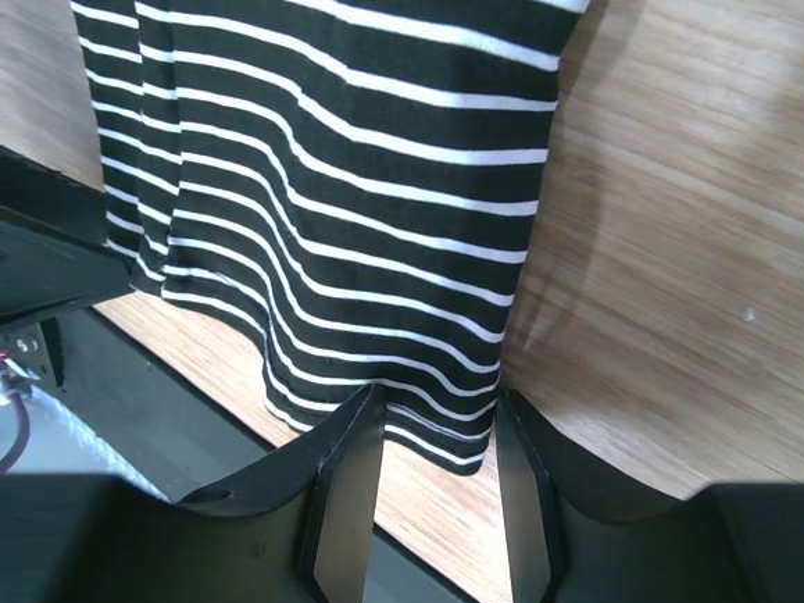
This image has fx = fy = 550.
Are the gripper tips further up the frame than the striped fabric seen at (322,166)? No.
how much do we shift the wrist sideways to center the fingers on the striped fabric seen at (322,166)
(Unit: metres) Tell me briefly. 0.023 metres left, more or less.
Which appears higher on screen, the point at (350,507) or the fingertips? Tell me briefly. The fingertips are higher in the photo.
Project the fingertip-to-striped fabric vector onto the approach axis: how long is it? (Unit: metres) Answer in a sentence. It's 0.018 metres.
